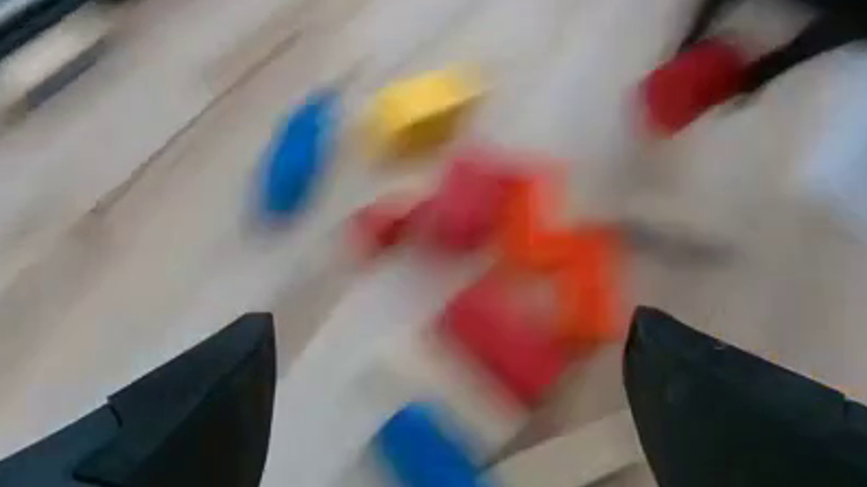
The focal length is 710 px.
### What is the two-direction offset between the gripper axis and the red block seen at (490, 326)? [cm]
right: 4.1 cm and down: 10.7 cm

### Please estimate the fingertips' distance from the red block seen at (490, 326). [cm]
23.7 cm

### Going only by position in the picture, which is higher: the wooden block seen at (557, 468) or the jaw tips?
the jaw tips

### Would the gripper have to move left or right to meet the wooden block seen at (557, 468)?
right

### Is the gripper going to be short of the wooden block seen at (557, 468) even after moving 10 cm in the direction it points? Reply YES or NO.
YES

